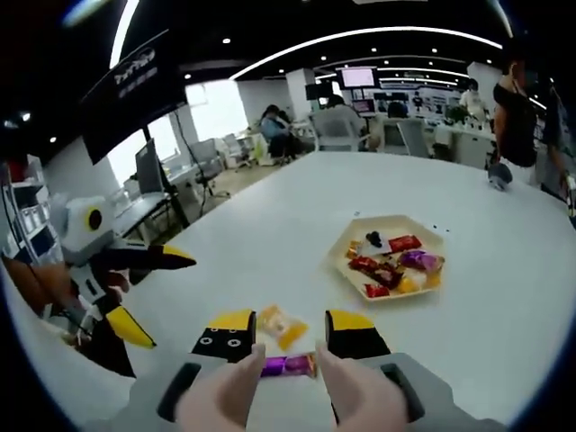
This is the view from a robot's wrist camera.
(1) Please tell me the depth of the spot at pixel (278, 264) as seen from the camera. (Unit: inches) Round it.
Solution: 14
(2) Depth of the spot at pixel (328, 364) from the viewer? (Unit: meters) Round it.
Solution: 0.07
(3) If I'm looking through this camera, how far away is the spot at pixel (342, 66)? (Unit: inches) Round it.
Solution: 172
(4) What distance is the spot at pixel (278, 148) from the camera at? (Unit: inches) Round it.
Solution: 97
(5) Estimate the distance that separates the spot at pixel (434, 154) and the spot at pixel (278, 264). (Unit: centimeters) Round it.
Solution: 362
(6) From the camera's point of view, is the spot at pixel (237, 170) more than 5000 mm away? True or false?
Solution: false
